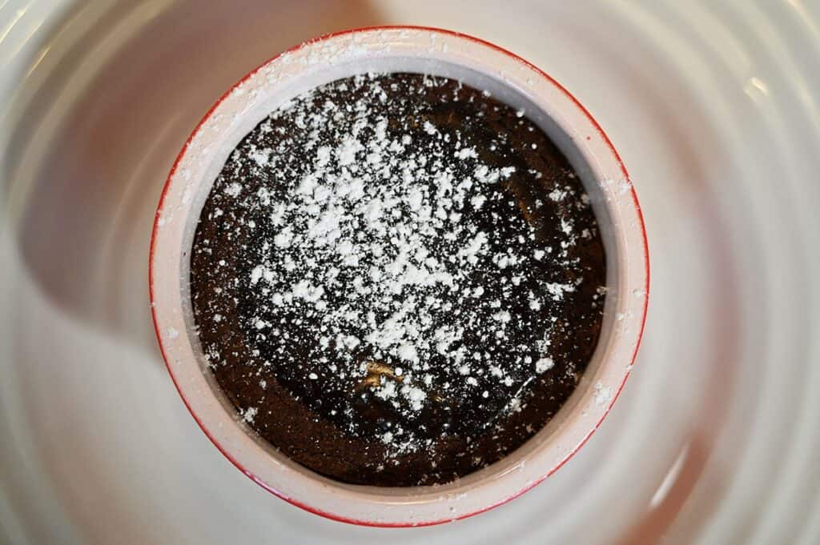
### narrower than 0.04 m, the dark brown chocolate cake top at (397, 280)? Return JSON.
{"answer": false}

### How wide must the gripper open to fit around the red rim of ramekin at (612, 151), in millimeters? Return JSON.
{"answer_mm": 89}

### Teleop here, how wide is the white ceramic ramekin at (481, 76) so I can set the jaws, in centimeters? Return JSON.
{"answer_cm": 9}

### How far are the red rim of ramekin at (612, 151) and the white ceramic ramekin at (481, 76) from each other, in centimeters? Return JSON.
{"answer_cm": 3}

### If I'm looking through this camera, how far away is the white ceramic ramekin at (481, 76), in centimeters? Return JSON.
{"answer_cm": 13}

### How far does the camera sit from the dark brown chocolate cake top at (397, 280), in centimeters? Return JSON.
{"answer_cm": 13}

